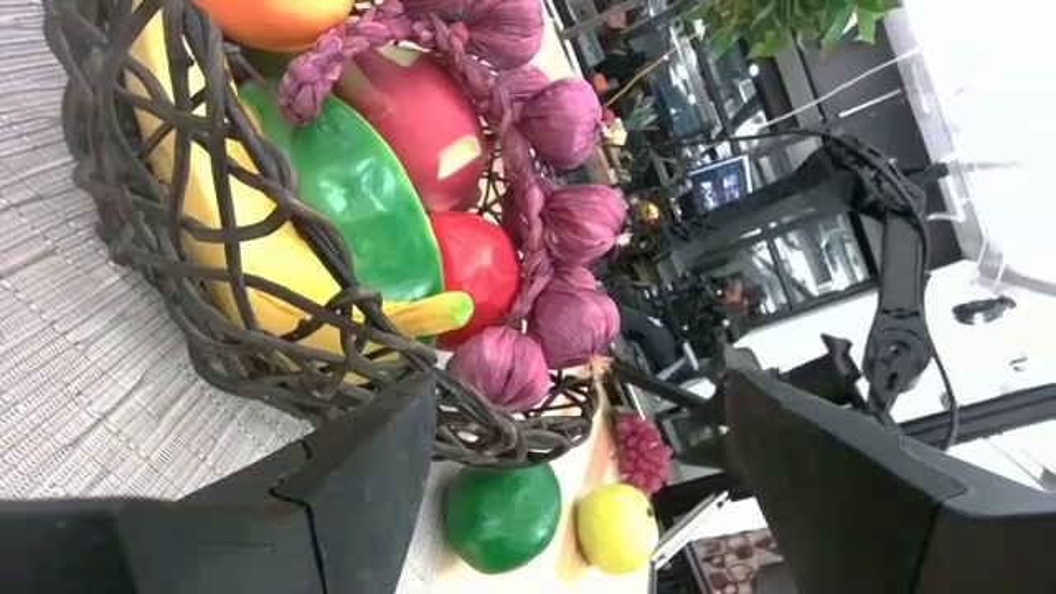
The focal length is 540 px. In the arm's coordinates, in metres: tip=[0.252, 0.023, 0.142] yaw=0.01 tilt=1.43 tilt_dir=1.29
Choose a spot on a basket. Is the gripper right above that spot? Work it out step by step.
Basket: pixel (251, 362)
Spot straight below the gripper: (89, 551)
Error right in the image ≈ -0.012 m (measured parallel to the ground, though from here the point appears right of the landing spot)
Error up in the image ≈ 0.044 m
Image right, in the arm's axes = (cos(yaw), sin(yaw)) = (cos(0.01), sin(0.01)) = (1.000, 0.010)
Image up, in the arm's axes = (-sin(yaw), cos(yaw)) = (-0.010, 1.000)
Move = error right × image right + error up × image up = -0.012 × (1.000, 0.010) + 0.044 × (-0.010, 1.000) = (-0.012, 0.044) m
Target = tip + move = (0.252, 0.023) + (-0.012, 0.044) = (0.240, 0.067) m
Distance to move = √((-0.012)² + 0.044²) = 0.046 m
Lined up (within 0.02 m)? 0.046 ≥ 0.02, so no
